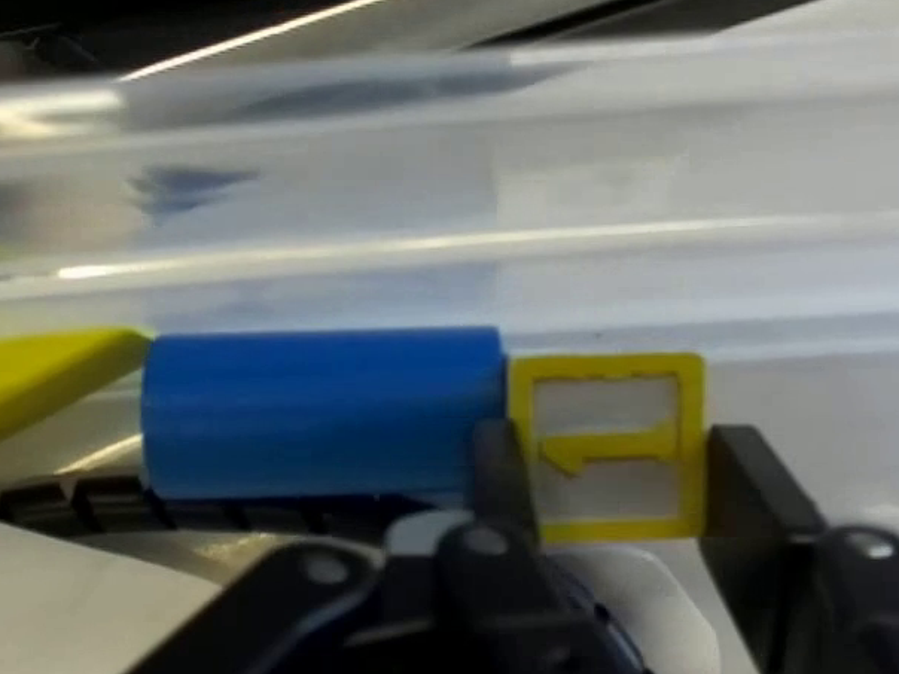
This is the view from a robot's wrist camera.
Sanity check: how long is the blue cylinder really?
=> 2.3 inches
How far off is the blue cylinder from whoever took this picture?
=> 7.0 inches
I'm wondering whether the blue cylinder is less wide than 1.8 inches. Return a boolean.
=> true
